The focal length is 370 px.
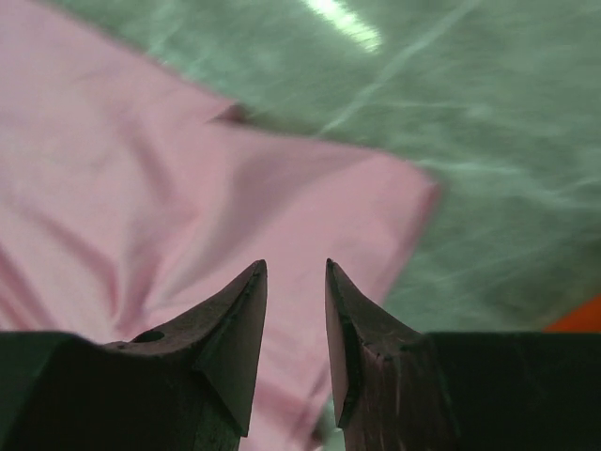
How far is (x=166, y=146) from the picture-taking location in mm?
237

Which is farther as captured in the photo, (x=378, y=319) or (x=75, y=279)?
(x=75, y=279)

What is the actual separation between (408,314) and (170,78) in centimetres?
20.0

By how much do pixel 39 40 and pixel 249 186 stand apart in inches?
6.86

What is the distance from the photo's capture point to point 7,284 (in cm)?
34.4

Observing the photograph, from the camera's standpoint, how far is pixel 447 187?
0.628 ft

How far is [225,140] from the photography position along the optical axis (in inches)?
8.64

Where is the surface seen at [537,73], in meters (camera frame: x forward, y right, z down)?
(0.164, 0.103, -0.067)

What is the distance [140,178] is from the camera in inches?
9.96

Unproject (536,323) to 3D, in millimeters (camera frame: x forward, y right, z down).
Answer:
(197, 123, 54)

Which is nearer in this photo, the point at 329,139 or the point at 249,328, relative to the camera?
the point at 249,328

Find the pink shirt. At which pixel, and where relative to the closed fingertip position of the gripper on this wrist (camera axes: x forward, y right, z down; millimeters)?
[188,188], offset (93, -73, -42)

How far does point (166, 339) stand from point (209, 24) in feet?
0.628

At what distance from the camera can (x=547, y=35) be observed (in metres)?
0.159

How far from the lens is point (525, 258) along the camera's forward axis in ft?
0.621

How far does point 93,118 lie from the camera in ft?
0.821

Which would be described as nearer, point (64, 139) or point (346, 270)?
point (346, 270)
